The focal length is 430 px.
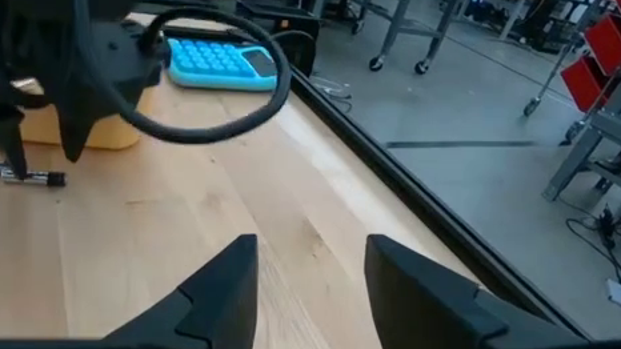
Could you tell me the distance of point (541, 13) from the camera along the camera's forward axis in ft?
17.980

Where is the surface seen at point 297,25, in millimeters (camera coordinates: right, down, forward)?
(-79, -851, 2464)

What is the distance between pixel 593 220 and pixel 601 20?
1.752 metres

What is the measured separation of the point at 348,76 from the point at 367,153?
3.147 m

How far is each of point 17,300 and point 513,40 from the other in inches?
253.99

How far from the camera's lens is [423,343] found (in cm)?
7.6

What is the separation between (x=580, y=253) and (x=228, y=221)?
2.322 m

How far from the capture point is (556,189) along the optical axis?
2619 mm

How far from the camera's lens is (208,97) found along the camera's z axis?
1.649 ft

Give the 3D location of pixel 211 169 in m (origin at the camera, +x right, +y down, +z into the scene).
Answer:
(-0.090, -0.004, 0.382)

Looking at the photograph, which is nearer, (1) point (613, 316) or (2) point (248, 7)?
(1) point (613, 316)

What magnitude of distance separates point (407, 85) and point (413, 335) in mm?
3795

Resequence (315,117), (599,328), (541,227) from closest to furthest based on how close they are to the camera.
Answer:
(315,117) < (599,328) < (541,227)

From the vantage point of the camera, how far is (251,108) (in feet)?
1.673

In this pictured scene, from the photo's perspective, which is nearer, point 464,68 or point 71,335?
point 71,335

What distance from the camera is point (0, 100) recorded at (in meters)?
0.233

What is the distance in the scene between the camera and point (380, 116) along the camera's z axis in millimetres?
2995

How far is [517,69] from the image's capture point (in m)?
5.100

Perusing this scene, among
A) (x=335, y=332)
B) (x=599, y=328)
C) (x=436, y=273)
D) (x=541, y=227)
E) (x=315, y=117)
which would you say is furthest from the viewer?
(x=541, y=227)

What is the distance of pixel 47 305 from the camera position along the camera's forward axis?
22.7 cm

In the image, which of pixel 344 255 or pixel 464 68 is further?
pixel 464 68

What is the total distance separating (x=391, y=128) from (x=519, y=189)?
831 millimetres

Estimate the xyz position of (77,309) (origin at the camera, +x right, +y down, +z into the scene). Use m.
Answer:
(-0.132, 0.077, 0.230)
